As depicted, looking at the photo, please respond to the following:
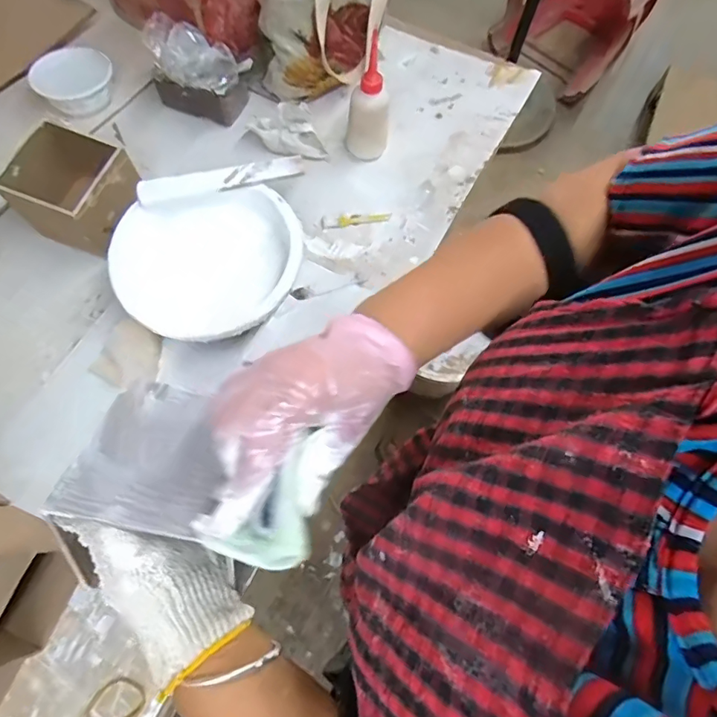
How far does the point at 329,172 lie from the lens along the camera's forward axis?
0.70m

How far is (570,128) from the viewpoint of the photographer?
63.22 inches

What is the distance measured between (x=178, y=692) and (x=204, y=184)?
51.8 centimetres

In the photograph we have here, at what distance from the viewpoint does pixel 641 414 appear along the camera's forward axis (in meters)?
0.17

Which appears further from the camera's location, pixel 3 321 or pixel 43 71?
pixel 43 71

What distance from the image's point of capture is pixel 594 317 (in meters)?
0.22

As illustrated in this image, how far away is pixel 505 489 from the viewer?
19.3cm

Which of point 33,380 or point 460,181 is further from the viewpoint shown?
point 460,181

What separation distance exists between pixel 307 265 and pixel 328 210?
0.10m

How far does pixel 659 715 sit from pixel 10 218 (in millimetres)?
809

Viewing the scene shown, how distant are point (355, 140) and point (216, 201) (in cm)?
24.3

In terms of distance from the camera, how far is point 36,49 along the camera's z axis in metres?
0.75

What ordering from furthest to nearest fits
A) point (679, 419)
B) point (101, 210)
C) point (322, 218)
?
1. point (322, 218)
2. point (101, 210)
3. point (679, 419)

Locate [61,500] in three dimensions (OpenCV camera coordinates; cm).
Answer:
(-17.0, 8.1, 27.2)

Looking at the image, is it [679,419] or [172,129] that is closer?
[679,419]

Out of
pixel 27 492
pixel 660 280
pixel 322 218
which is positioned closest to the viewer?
pixel 660 280

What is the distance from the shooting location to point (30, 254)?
63.9cm

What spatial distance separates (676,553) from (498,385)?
0.10 metres

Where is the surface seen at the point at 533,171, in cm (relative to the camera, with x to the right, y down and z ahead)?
(57.0, -60.8, 154.5)

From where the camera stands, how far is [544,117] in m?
1.52

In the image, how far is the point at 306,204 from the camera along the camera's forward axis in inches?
26.81

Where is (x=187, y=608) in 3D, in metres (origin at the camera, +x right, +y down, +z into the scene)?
(-0.098, 0.143, 0.272)

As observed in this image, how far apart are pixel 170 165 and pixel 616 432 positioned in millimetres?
735
